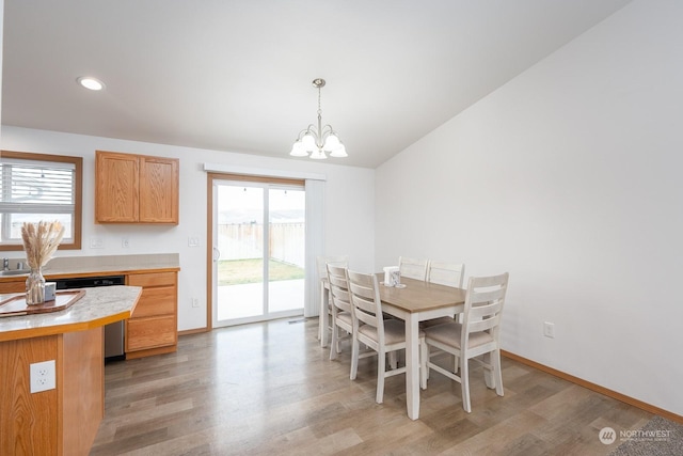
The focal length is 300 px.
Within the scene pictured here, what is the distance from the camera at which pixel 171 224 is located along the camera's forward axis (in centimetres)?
347

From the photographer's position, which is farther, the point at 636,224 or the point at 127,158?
the point at 127,158

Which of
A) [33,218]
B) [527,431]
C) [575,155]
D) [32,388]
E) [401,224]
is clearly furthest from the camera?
[401,224]

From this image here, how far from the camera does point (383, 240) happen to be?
4848 millimetres

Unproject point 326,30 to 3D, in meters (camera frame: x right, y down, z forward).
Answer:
(-0.11, -1.46, 2.21)

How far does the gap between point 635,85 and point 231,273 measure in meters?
4.40

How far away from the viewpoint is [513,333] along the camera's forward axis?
9.89ft

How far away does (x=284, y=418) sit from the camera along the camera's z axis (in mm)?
2047

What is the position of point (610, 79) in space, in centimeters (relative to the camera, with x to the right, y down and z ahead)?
(214, -118, 236)

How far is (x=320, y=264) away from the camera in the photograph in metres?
3.67

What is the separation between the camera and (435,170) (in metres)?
3.88

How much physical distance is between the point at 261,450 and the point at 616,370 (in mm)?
2671

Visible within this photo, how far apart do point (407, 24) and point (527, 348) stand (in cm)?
307

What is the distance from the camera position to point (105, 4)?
1.85 metres

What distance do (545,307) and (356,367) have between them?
183cm

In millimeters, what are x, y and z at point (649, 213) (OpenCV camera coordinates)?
(2234, -108, 2162)

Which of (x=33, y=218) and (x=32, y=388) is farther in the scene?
(x=33, y=218)

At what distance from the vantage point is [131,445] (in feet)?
5.83

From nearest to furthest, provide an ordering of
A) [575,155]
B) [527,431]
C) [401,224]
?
1. [527,431]
2. [575,155]
3. [401,224]

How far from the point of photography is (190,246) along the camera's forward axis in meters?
3.66

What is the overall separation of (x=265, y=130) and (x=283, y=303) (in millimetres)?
2384

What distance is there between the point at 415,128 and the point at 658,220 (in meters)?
2.46

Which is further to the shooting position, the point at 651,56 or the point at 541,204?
the point at 541,204
